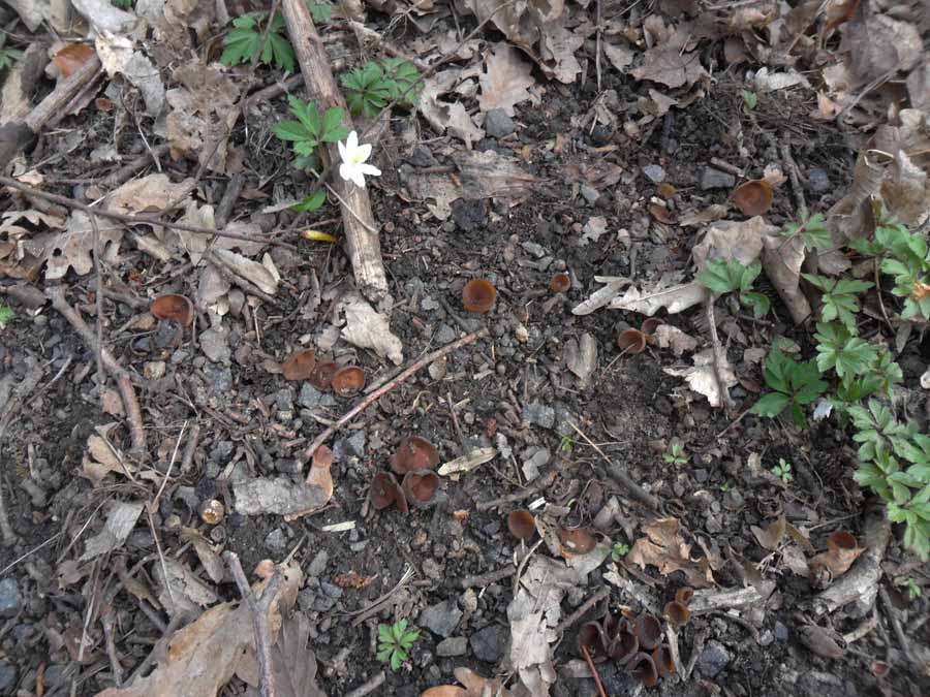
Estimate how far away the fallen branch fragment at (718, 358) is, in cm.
50.2
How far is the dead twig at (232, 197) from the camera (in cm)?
59.7
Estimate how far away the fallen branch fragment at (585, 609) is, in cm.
41.7
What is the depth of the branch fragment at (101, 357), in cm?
51.5
